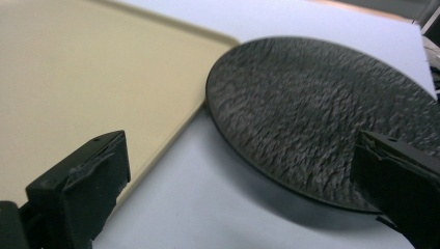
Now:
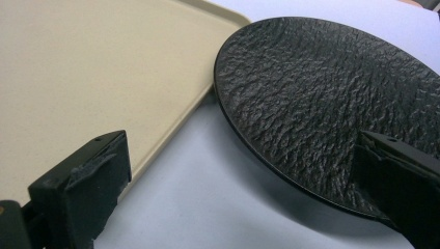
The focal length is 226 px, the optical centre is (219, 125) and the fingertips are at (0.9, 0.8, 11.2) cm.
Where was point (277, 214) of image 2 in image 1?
[264, 210]
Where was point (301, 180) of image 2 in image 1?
[283, 178]
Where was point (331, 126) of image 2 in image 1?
[315, 131]
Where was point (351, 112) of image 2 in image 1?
[334, 118]
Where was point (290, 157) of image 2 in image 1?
[274, 159]
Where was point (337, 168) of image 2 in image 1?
[319, 168]
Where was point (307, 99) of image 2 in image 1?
[293, 108]
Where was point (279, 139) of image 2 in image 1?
[266, 144]
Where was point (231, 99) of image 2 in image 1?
[222, 110]
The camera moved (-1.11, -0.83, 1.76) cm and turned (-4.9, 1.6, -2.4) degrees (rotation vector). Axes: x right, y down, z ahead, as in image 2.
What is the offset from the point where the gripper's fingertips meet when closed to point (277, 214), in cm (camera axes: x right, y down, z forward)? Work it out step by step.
Same point in image 1: (264, 210)
Lens distortion: small
Without the rotation = (264, 210) rotated by (4.9, -1.6, 2.4) degrees = (253, 190)
Shift in x = 253 - 277 = -24 px
Pixels from centre = 253 - 219 = 34 px
Depth = (focal length * move right - pixels from centre * move ahead) / shift = (226 * (-1.11) - 34 * 1.76) / (-24) = (-250.86 - 59.84) / (-24) = -310.7 / (-24) = 12.9 cm
Right of the camera = (x - centre x) * depth / focal length = (277 - 219) * 12.9 / 226 = 3.3 cm
Down from the camera = (y - centre y) * depth / focal length = (214 - 125) * 12.9 / 226 = 5.1 cm
From the fingertips = (right, down, depth) - fingertips = (3.3, 5.1, 12.9) - (0.9, 0.8, 11.2) = (2.4, 4.3, 1.7) cm
Between the fingers? no
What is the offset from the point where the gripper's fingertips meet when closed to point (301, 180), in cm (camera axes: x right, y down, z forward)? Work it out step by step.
Same point in image 1: (283, 178)
Lens distortion: small
Without the rotation = (283, 178) rotated by (4.9, -1.6, 2.4) degrees = (273, 160)
Shift in x = 273 - 301 = -28 px
Pixels from centre = 273 - 219 = 54 px
Depth = (focal length * move right - pixels from centre * move ahead) / shift = (226 * (-1.11) - 54 * 1.76) / (-28) = (-250.86 - 95.04) / (-28) = -345.9 / (-28) = 12.4 cm
Right of the camera = (x - centre x) * depth / focal length = (301 - 219) * 12.4 / 226 = 4.5 cm
Down from the camera = (y - centre y) * depth / focal length = (180 - 125) * 12.4 / 226 = 3.0 cm
From the fingertips = (right, down, depth) - fingertips = (4.5, 3.0, 12.4) - (0.9, 0.8, 11.2) = (3.6, 2.2, 1.2) cm
Between the fingers? no
